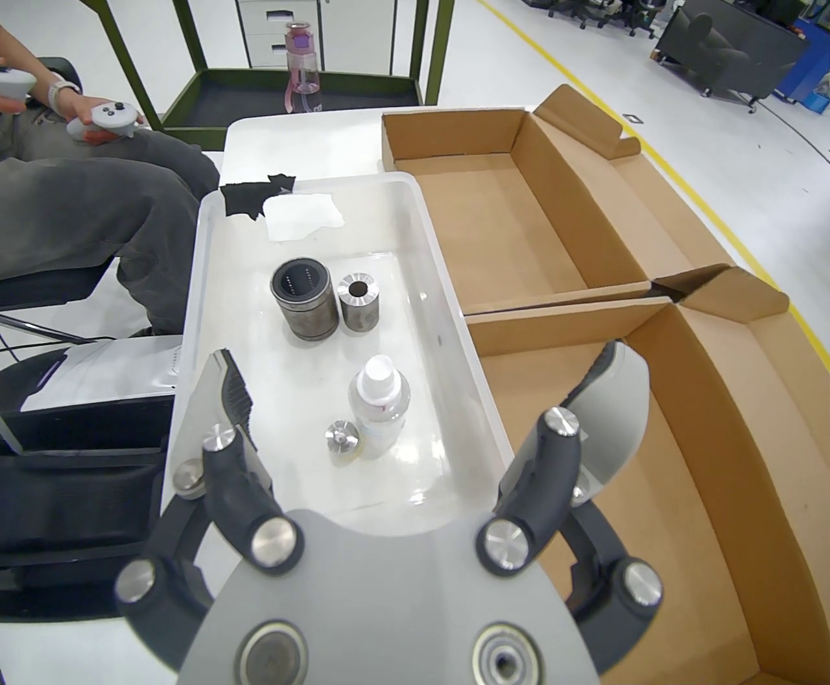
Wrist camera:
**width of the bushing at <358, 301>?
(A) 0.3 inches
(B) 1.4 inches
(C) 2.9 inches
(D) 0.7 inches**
(B)

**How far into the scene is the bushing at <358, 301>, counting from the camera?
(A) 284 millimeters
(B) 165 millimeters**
(A)

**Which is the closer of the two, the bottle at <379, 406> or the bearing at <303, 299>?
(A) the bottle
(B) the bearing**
(A)

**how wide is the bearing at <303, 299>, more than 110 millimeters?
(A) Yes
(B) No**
(B)

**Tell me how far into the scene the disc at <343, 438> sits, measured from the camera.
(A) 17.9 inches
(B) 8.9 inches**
(B)

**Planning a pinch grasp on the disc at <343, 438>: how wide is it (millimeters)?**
23 millimeters

